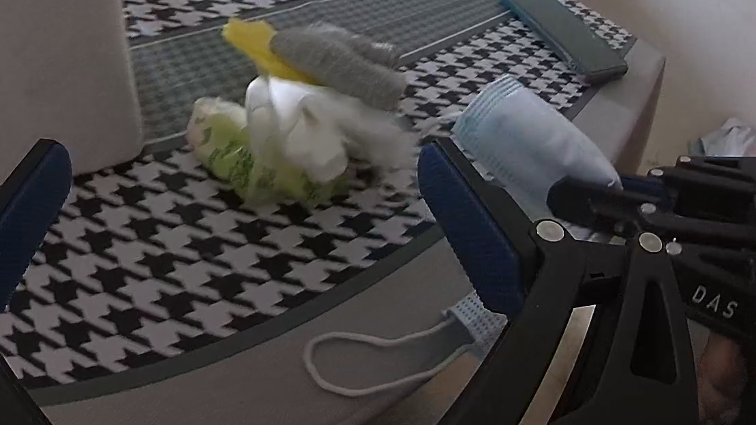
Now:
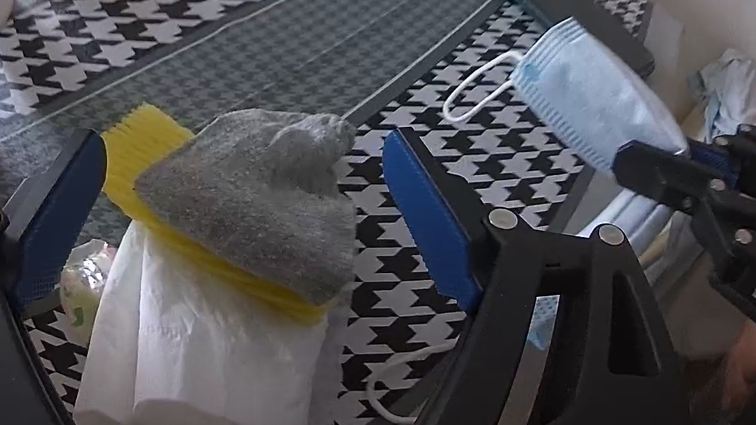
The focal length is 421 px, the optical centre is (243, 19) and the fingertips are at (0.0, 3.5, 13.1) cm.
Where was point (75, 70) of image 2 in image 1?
[192, 14]
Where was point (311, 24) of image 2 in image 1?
[369, 10]
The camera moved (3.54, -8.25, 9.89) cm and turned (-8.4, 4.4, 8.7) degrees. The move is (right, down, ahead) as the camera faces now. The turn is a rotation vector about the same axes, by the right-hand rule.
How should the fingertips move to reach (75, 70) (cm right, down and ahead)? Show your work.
Same point in image 1: (192, 14)
Lens distortion: small
With the camera's turn undone = (192, 14) rotated by (8.4, -4.4, -8.7) degrees = (153, -38)
Parallax in y = -38 − 70 = -108 px
Pixels from centre = -38 − 19 = -57 px
Depth = (focal length × move down − pixels from centre × move ahead) / parallax = (421 × (-8.25) − (-57) × 9.89) / (-108) = (-3473.25 − (-563.73)) / (-108) = -2909.52 / (-108) = 26.9 cm
Right of the camera ≈ -11.4 cm
Down from the camera ≈ 3.5 cm
Offset = (right, down, depth) − fingertips = (-11.4, 3.5, 26.9) − (0.0, 3.5, 13.1) = (-11.4, 0.0, 13.8) cm
Between the fingers? no
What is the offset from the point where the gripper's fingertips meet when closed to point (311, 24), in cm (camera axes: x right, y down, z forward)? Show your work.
Same point in image 1: (369, 10)
Lens distortion: small
With the camera's turn undone = (369, 10) rotated by (8.4, -4.4, -8.7) degrees = (329, -68)
Parallax in y = -68 − 24 = -92 px
Pixels from centre = -68 − 19 = -87 px
Depth = (focal length × move down − pixels from centre × move ahead) / parallax = (421 × (-8.25) − (-87) × 9.89) / (-92) = (-3473.25 − (-860.43)) / (-92) = -2612.82 / (-92) = 28.4 cm
Right of the camera = (x − centre x) × depth / focal length = (311 − 243) × 28.4 / 421 = 4.6 cm
Down from the camera = (y − centre y) × depth / focal length = (24 − 19) × 28.4 / 421 = 0.3 cm
Offset = (right, down, depth) − fingertips = (4.6, 0.3, 28.4) − (0.0, 3.5, 13.1) = (4.6, -3.2, 15.3) cm
Between the fingers? no
